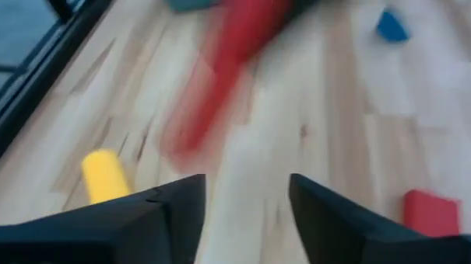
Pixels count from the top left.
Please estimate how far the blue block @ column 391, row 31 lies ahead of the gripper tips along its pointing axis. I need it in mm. 220 mm.
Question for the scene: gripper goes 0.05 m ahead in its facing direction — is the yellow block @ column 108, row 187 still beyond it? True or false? True.
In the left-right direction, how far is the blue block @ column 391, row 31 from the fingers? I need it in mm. Maybe 183 mm right.
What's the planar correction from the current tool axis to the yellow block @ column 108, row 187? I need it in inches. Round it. Shift 4 in left and 2 in down.
